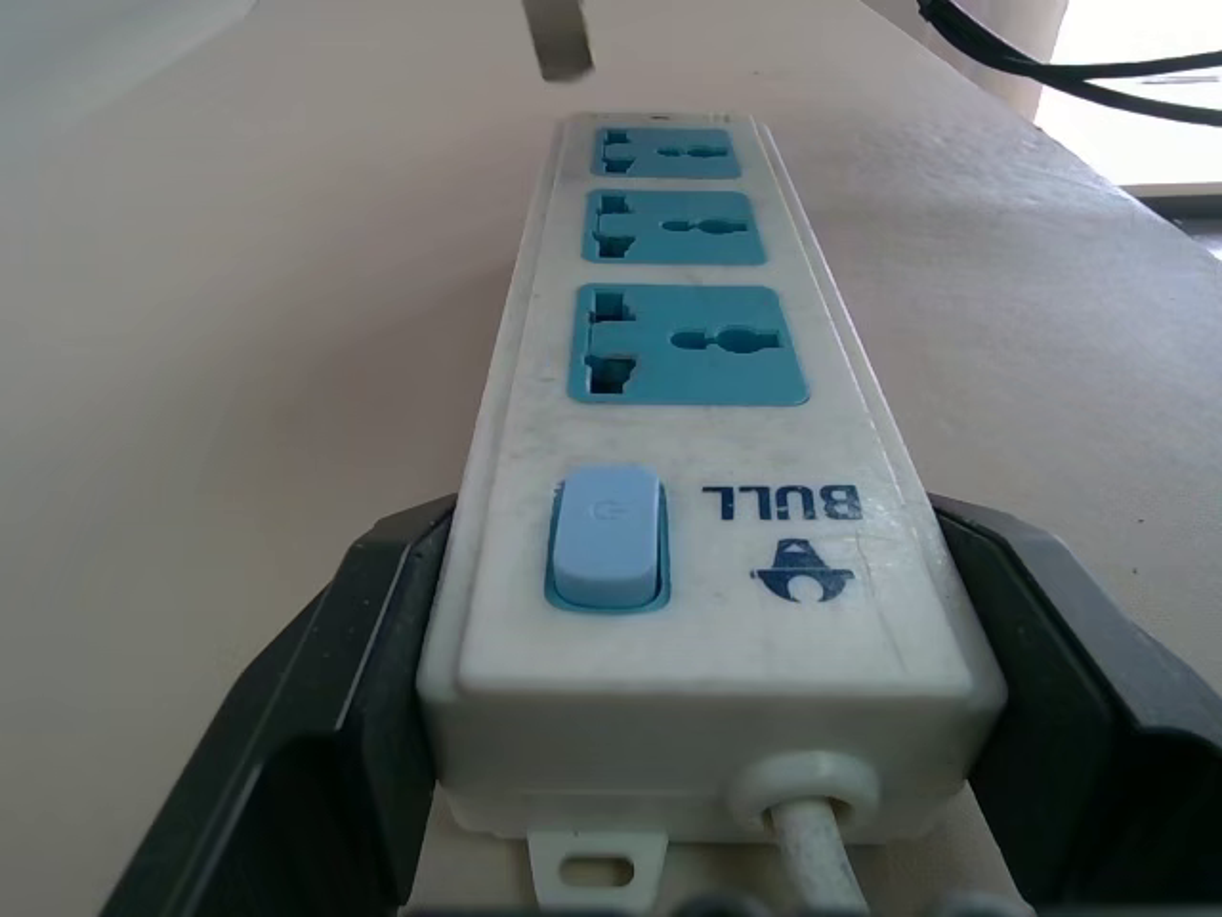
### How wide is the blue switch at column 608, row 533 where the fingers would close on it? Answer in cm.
1.1

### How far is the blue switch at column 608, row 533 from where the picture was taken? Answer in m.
0.077

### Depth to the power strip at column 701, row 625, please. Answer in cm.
7.2

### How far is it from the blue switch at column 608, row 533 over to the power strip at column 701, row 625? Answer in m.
0.013

